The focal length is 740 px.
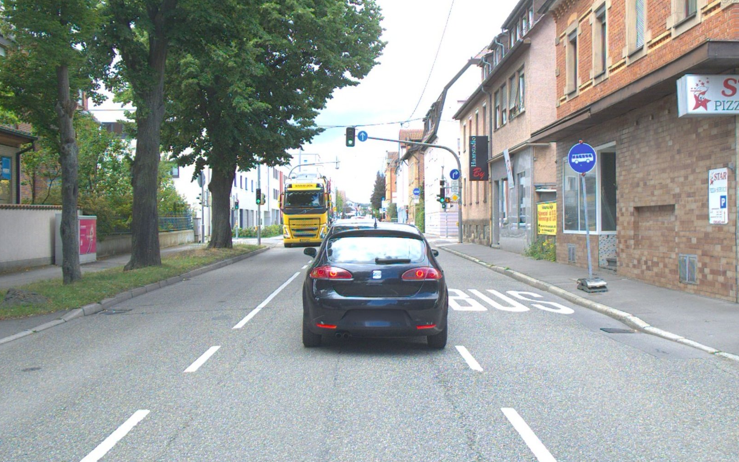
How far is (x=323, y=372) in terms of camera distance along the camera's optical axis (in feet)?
25.9

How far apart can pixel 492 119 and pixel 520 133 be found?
5.74m

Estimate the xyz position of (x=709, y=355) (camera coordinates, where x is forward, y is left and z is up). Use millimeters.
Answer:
(8539, -3951, -1375)

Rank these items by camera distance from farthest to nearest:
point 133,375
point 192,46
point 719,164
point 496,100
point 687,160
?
point 496,100, point 192,46, point 687,160, point 719,164, point 133,375

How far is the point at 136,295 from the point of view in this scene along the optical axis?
51.4 ft

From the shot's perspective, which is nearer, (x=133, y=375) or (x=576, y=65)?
(x=133, y=375)

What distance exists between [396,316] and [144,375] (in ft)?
8.81

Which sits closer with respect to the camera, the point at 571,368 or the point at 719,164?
the point at 571,368

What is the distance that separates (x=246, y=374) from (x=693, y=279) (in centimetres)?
979

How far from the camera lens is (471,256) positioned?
92.9 feet

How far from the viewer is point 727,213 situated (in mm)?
12482

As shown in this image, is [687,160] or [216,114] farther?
[216,114]

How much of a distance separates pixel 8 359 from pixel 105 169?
89.9ft

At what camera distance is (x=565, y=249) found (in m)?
22.4

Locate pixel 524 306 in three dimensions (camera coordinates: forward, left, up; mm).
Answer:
(13276, -2782, -1290)

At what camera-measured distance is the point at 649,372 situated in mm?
7492

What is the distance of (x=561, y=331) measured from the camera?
10370 millimetres

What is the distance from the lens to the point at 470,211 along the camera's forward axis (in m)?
41.3

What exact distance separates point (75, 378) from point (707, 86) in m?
10.1

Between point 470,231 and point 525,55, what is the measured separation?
15197mm

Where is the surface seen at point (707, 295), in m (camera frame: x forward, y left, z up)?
(13.04, -6.00, -1.09)

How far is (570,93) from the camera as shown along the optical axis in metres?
21.6

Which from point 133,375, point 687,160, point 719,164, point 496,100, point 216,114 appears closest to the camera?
point 133,375
